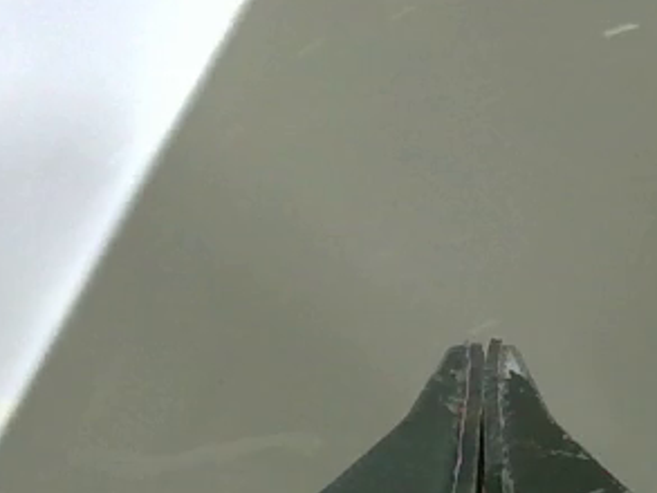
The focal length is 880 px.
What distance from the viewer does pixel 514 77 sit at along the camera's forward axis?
0.472 m

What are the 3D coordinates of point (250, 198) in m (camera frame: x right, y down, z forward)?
(-0.050, -0.032, 0.601)

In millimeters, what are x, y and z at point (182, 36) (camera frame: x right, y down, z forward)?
(-108, -159, 694)

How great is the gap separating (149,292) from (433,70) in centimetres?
27.0

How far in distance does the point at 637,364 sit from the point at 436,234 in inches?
5.59

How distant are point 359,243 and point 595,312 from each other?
163mm

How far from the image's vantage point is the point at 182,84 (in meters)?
0.691

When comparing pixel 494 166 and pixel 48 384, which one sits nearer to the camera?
pixel 494 166

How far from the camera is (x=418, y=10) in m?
0.535

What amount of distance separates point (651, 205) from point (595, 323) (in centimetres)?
6.2

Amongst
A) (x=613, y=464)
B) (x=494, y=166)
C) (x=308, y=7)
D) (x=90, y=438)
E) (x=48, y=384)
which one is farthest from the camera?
(x=48, y=384)

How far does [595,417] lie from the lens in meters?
0.391

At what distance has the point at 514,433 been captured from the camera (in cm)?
10.0

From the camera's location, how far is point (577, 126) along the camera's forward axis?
1.431 ft

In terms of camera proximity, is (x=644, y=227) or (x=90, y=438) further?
(x=90, y=438)

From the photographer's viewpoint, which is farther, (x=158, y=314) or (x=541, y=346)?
(x=158, y=314)

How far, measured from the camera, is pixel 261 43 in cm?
63.6

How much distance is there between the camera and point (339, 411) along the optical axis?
1.643ft

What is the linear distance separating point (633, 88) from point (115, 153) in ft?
1.414

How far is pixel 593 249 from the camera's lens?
16.25 inches

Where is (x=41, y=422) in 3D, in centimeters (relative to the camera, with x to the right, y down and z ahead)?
(-21.4, 13.4, 70.8)

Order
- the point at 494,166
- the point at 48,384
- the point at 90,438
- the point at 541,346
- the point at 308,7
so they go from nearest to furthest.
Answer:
1. the point at 541,346
2. the point at 494,166
3. the point at 308,7
4. the point at 90,438
5. the point at 48,384

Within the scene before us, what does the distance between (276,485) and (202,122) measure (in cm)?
27.5
